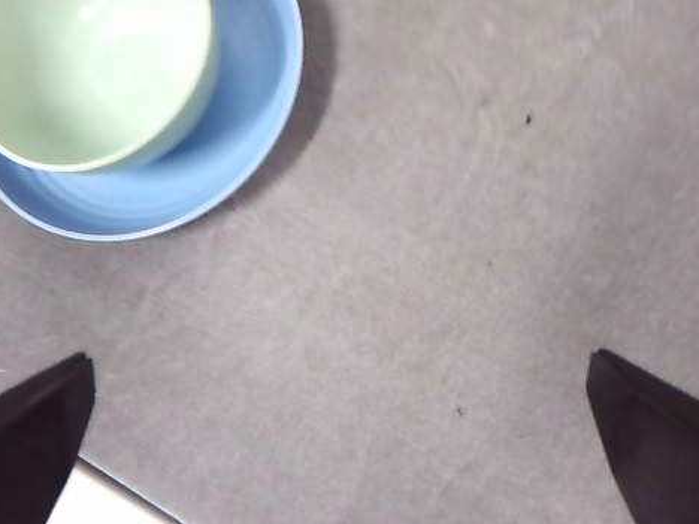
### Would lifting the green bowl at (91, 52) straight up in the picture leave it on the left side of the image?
yes

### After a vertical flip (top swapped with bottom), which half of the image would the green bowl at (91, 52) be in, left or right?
left

